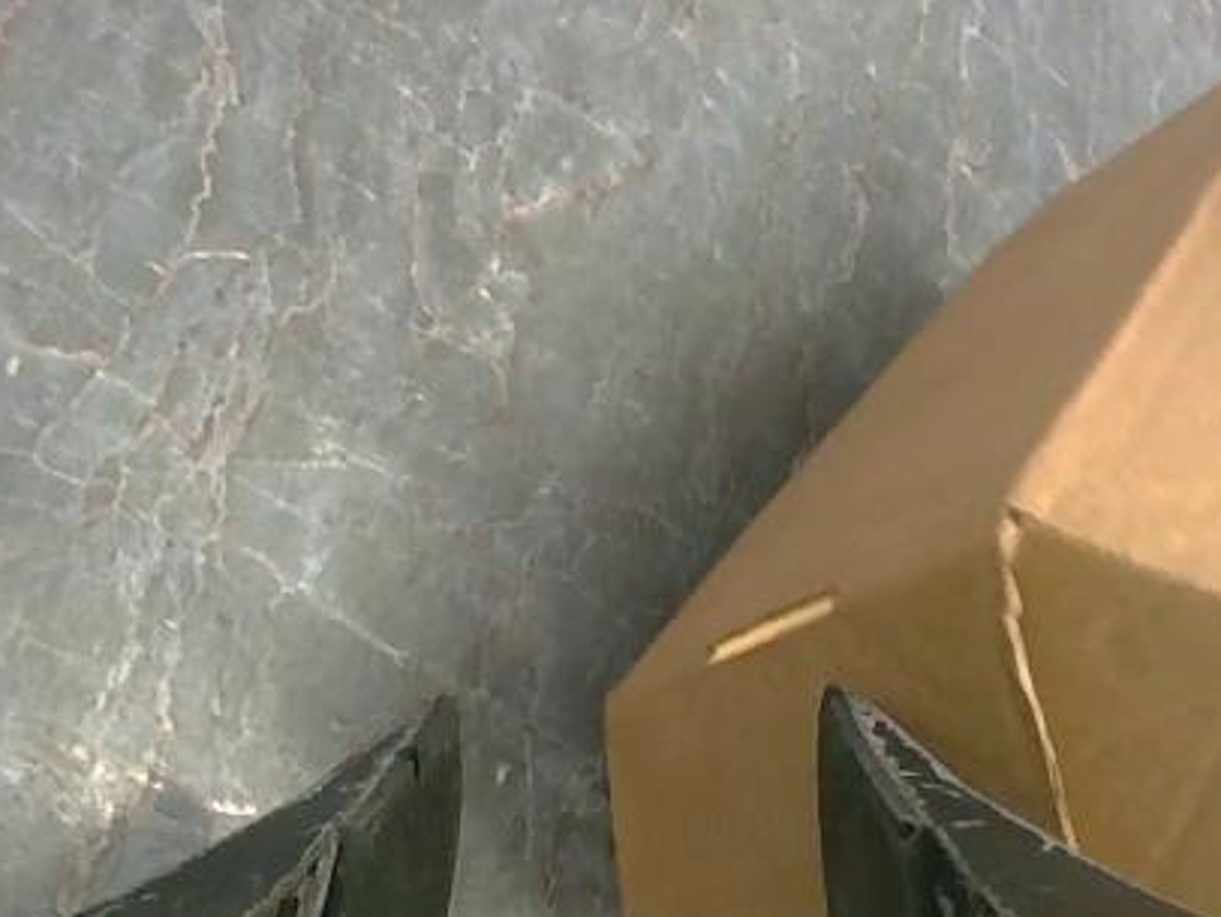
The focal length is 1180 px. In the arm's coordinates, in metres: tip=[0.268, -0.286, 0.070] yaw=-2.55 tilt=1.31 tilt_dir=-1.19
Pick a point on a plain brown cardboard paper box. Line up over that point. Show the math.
Plain brown cardboard paper box: at (1132, 539)
Spot straight below the gripper: (414, 802)
Error right in the picture ≈ 0.031 m
Error up in the picture ≈ 0.015 m
Picture right, in the arm's axes = (cos(yaw), sin(yaw)) = (cos(-2.55), sin(-2.55)) = (-0.830, -0.558)
Picture up, in the arm's axes = (-sin(yaw), cos(yaw)) = (0.558, -0.830)
Move = error right × picture right + error up × picture up = 0.031 × (-0.830, -0.558) + 0.015 × (0.558, -0.830) = (-0.017, -0.030) m
Target = tip + move = (0.268, -0.286) + (-0.017, -0.030) = (0.251, -0.316) m
Distance to move = √((-0.017)² + (-0.030)²) = 0.034 m
Lined up to begin with (within 0.02 m)? 0.034 ≥ 0.02, so no
